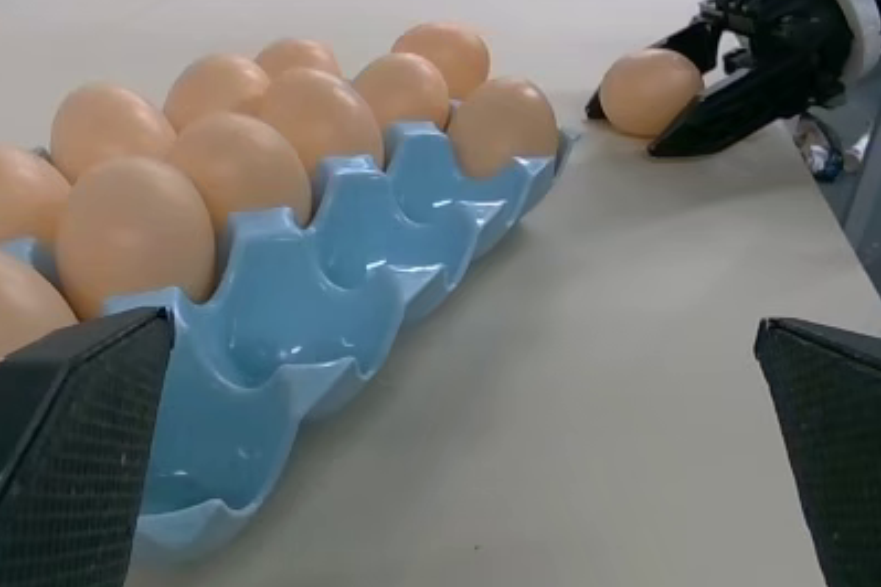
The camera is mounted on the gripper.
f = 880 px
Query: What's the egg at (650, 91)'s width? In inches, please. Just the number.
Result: 1.6
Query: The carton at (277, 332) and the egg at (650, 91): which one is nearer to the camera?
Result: carton
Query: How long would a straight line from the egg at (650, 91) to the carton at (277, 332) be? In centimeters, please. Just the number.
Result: 24.3
